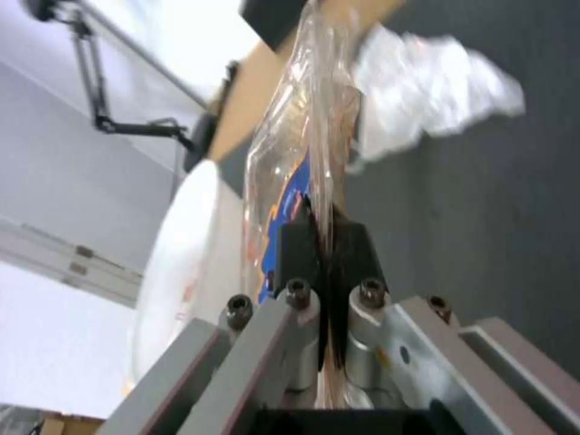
Which is at a greater distance from the camera, the tray at <290, 151> or the spot at pixel <121, 261>?
Answer:
The spot at pixel <121, 261> is further away.
How far back from the spot at pixel <309, 281> is the spot at pixel <77, 99> along the optical axis?
Answer:
Just about 37.9 inches.
Would the spot at pixel <57, 72> be more than 59 inches from the camera in this shot? True or false?
Answer:
False.
I want to know how far the spot at pixel <283, 151> is from the camera.
Answer:
I'd estimate 5.9 inches.
What is the distance between the camera and the spot at pixel <62, 188>?
Answer:
Its depth is about 38.1 inches.
Estimate the distance that separates the spot at pixel <121, 261> and the tray at <290, 151>.
Answer:
Approximately 41.5 inches.
How far does the spot at pixel <67, 188> lie from the point of view of this shot?
Answer:
Around 38.5 inches.
